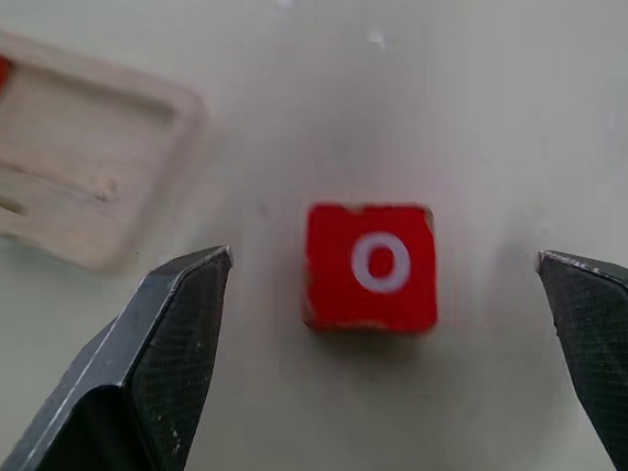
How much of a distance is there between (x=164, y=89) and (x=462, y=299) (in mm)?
102

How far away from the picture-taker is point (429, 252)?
0.101 m

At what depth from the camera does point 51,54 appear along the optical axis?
5.20 inches

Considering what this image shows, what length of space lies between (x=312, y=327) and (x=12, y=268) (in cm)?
7.9

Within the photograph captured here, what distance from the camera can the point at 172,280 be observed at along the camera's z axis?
0.074 metres

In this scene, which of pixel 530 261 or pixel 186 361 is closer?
pixel 186 361

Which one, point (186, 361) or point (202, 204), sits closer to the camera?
point (186, 361)

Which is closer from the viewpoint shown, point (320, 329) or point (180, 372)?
point (180, 372)

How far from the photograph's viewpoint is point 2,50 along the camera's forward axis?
131 millimetres

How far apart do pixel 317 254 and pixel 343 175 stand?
0.029 metres

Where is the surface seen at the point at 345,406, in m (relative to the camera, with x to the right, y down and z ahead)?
(0.007, 0.039, 0.098)

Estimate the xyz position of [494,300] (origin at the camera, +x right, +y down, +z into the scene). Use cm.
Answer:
(4.4, 1.6, 10.7)

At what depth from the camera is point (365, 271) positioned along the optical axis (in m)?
0.100

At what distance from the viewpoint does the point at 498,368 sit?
10.1 centimetres

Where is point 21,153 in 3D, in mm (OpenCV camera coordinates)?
(-83, -23, 121)

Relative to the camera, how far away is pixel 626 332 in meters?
0.071

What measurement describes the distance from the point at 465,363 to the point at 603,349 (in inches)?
1.23

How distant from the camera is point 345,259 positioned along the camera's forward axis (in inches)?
3.97

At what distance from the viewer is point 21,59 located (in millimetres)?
130

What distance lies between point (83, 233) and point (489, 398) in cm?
10.8

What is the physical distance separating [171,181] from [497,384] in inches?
3.83
